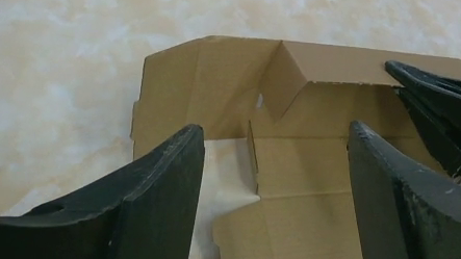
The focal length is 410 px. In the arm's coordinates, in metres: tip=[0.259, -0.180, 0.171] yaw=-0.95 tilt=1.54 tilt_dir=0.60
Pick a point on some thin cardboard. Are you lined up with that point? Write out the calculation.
Thin cardboard: pixel (290, 96)
Spot straight below the gripper: (182, 247)
Offset right in the image ~ 0.042 m
Offset up in the image ~ 0.078 m
Image right, in the arm's axes = (cos(yaw), sin(yaw)) = (cos(-0.95), sin(-0.95)) = (0.582, -0.813)
Image up, in the arm's axes = (-sin(yaw), cos(yaw)) = (0.813, 0.582)
Move = offset right * image right + offset up * image up = 0.042 * (0.582, -0.813) + 0.078 * (0.813, 0.582) = (0.088, 0.011) m
New position = tip + move = (0.259, -0.180) + (0.088, 0.011) = (0.347, -0.169) m
Length of the move = sqrt(0.088**2 + 0.011**2) = 0.089 m
Lined up (within 0.02 m)? 0.089 >= 0.02, so no
